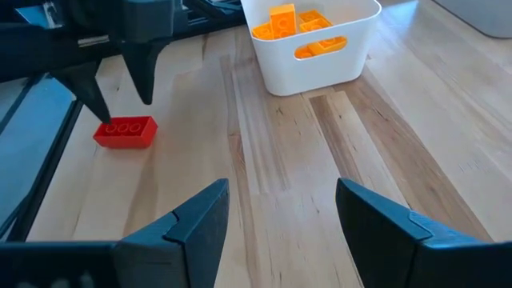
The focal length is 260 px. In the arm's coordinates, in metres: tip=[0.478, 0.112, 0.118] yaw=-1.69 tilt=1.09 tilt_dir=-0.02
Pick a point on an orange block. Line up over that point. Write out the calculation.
Orange block: at (283, 24)
Spot straight below the gripper: (303, 269)
Offset right in the picture ≈ 0.008 m (as if seen from straight overhead; perspective puts the point's pixel left of the landing spot)
Offset up in the picture ≈ 0.276 m
Picture right, in the arm's axes = (cos(yaw), sin(yaw)) = (cos(-1.69), sin(-1.69)) = (-0.119, -0.993)
Picture up, in the arm's axes = (-sin(yaw), cos(yaw)) = (0.993, -0.119)
Move = offset right · picture right + offset up · picture up = 0.008 · (-0.119, -0.993) + 0.276 · (0.993, -0.119) = (0.273, -0.041) m
New position = tip + move = (0.478, 0.112) + (0.273, -0.041) = (0.751, 0.071) m
Distance to move = √(0.273² + (-0.041)²) = 0.276 m
Lined up to begin with (within 0.02 m)? 0.276 ≥ 0.02, so no
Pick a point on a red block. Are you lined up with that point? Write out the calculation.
Red block: at (129, 134)
Spot straight below the gripper: (303, 269)
Offset right in the picture ≈ -0.185 m
Offset up in the picture ≈ 0.150 m
Picture right, in the arm's axes = (cos(yaw), sin(yaw)) = (cos(-1.69), sin(-1.69)) = (-0.119, -0.993)
Picture up, in the arm's axes = (-sin(yaw), cos(yaw)) = (0.993, -0.119)
Move = offset right · picture right + offset up · picture up = -0.185 · (-0.119, -0.993) + 0.150 · (0.993, -0.119) = (0.171, 0.166) m
New position = tip + move = (0.478, 0.112) + (0.171, 0.166) = (0.649, 0.278) m
Distance to move = √(0.171² + 0.166²) = 0.238 m
Lined up (within 0.02 m)? 0.238 ≥ 0.02, so no
